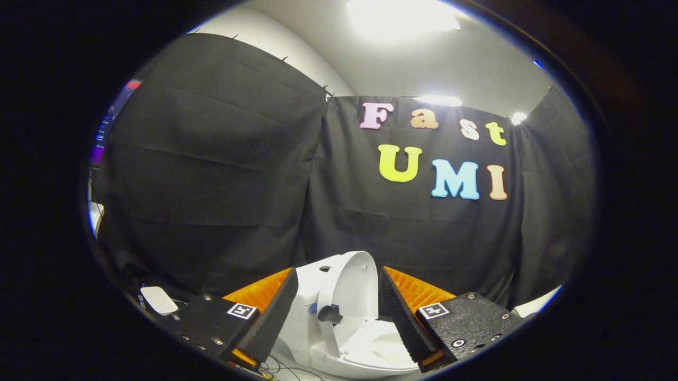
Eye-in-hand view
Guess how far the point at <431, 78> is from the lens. 164.1 centimetres
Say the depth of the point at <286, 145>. 110.1 centimetres
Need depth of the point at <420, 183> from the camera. 112.1 centimetres
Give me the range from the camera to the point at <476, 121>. 104.7 centimetres
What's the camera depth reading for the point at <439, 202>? 104.1 centimetres
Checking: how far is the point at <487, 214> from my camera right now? 88.7 centimetres
